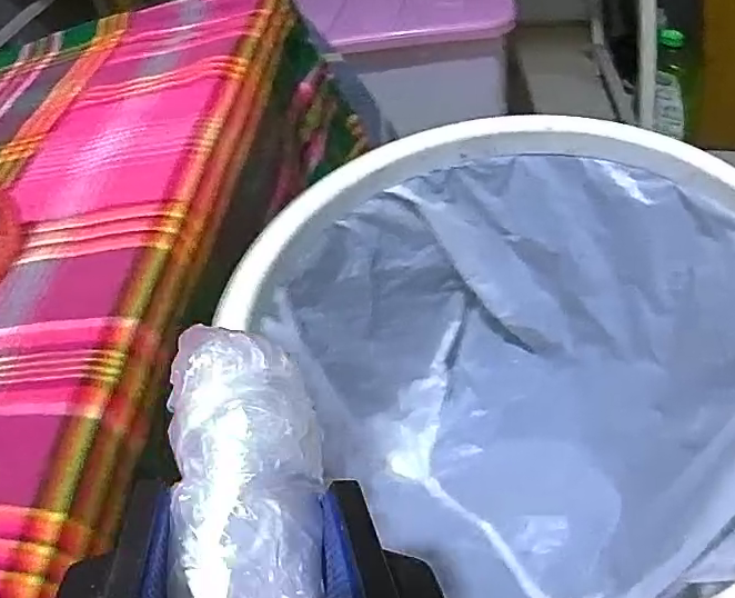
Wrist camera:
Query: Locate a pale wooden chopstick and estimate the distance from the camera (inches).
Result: not in the image
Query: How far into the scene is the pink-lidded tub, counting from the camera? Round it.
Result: around 32 inches
